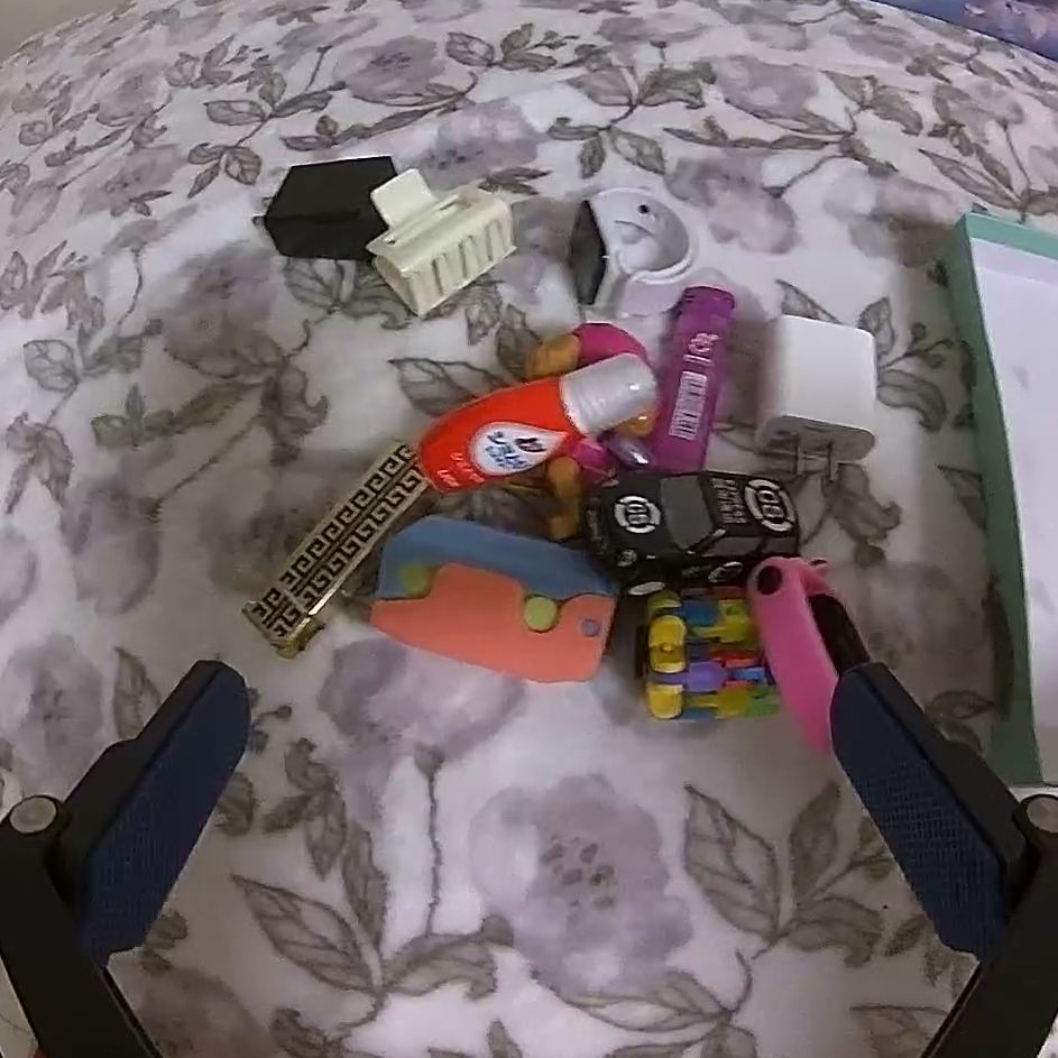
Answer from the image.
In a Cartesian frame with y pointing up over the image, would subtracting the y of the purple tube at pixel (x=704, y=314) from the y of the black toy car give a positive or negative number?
negative
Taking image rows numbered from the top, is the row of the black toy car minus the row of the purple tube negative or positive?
positive
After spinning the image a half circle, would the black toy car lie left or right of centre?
left
